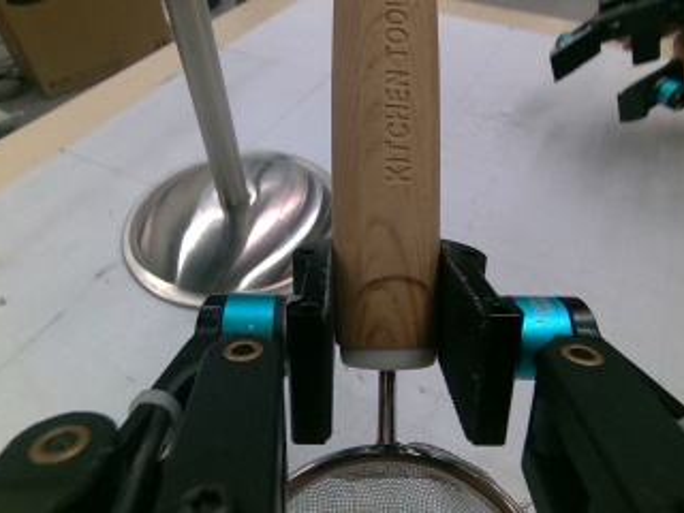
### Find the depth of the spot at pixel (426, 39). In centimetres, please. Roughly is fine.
9 cm

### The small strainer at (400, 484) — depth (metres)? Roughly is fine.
0.10 m

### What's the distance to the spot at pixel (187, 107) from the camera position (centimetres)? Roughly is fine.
40 cm

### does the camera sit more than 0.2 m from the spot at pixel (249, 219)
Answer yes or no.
yes

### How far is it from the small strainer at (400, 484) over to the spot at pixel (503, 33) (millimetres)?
537 mm

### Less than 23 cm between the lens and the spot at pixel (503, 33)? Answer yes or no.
no

